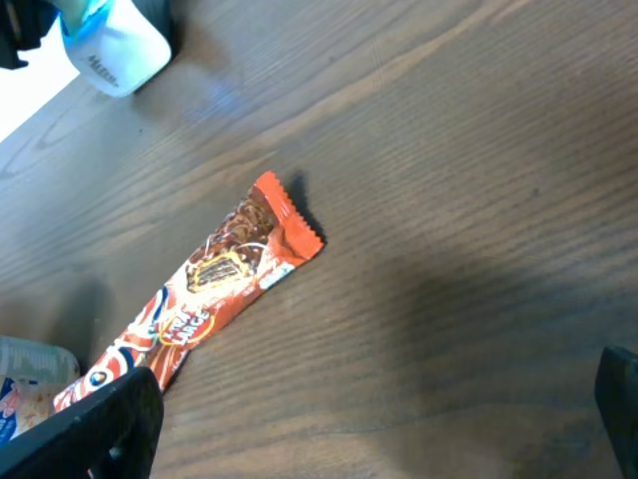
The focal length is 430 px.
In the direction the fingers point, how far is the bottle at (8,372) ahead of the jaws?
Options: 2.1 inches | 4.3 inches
4.3 inches
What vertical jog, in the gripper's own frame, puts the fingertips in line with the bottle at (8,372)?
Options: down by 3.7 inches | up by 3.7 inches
down by 3.7 inches
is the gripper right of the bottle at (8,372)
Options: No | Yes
Yes
